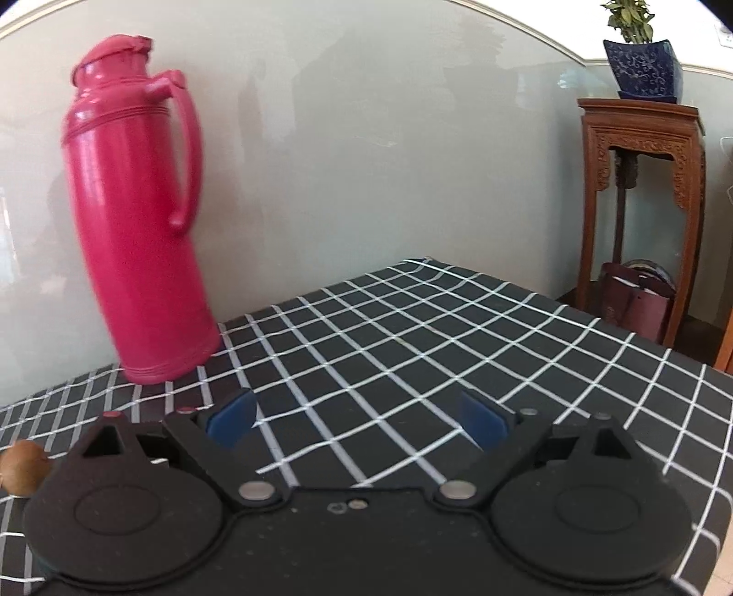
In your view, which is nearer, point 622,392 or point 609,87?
point 622,392

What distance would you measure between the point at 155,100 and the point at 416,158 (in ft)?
1.397

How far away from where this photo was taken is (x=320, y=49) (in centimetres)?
39.9

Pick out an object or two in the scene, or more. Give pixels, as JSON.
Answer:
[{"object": "blue pot", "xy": [644, 68]}, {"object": "wooden stand", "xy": [643, 118]}]

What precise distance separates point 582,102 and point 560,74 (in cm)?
25.7

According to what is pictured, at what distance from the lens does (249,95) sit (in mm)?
378

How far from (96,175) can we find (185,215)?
0.107 metres

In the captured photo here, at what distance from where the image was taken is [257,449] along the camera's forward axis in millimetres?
226

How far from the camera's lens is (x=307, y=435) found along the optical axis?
0.775 ft

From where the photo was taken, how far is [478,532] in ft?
0.148

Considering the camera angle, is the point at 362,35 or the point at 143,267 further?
the point at 362,35

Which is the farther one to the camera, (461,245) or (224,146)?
(461,245)

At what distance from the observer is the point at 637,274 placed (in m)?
0.698

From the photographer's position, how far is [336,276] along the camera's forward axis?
52.9cm

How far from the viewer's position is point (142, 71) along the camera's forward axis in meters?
0.229

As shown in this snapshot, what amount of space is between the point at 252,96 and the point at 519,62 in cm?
66.0

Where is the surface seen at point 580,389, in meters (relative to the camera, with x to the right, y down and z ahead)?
(0.178, 0.063, 0.227)

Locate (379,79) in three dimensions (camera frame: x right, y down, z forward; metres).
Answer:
(0.033, -0.379, 0.460)
